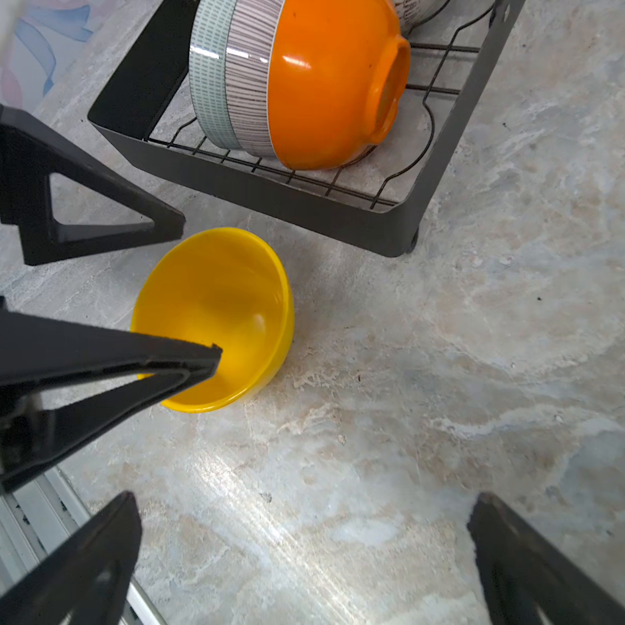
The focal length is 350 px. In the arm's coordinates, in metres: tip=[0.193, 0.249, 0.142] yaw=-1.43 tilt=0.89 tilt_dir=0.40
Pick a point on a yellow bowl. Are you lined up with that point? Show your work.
Yellow bowl: at (214, 296)
Spot straight below the gripper: (377, 487)
Error right in the image ≈ -0.114 m
Error up in the image ≈ 0.123 m
Image right, in the arm's axes = (cos(yaw), sin(yaw)) = (cos(-1.43), sin(-1.43)) = (0.140, -0.990)
Image up, in the arm's axes = (-sin(yaw), cos(yaw)) = (0.990, 0.140)
Move = error right × image right + error up × image up = -0.114 × (0.140, -0.990) + 0.123 × (0.990, 0.140) = (0.106, 0.130) m
Goal = tip + move = (0.193, 0.249) + (0.106, 0.130) = (0.299, 0.379) m
Length of the move = √(0.106² + 0.130²) = 0.168 m
Lined up (within 0.02 m)? 0.168 ≥ 0.02, so no
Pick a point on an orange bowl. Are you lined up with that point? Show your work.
Orange bowl: at (339, 61)
Spot straight below the gripper: (377, 487)
Error right in the image ≈ 0.006 m (measured parallel to the ground, though from here the point appears left of the landing spot)
Error up in the image ≈ 0.210 m
Image right, in the arm's axes = (cos(yaw), sin(yaw)) = (cos(-1.43), sin(-1.43)) = (0.140, -0.990)
Image up, in the arm's axes = (-sin(yaw), cos(yaw)) = (0.990, 0.140)
Move = error right × image right + error up × image up = 0.006 × (0.140, -0.990) + 0.210 × (0.990, 0.140) = (0.209, 0.023) m
Goal = tip + move = (0.193, 0.249) + (0.209, 0.023) = (0.402, 0.272) m
Length of the move = √(0.209² + 0.023²) = 0.210 m
Lined up (within 0.02 m)? 0.210 ≥ 0.02, so no
